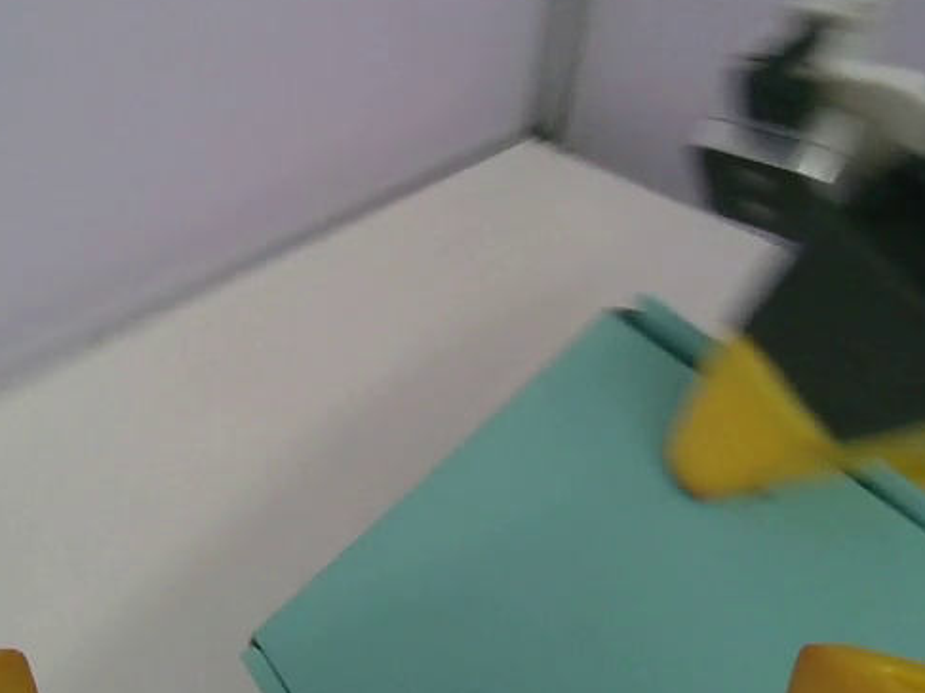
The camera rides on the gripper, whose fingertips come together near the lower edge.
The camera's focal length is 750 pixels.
> Tell me if the tool tip is pointed at the teal sheet @ [537, 669] with no more than 3cm of miss. (Y/N)
N
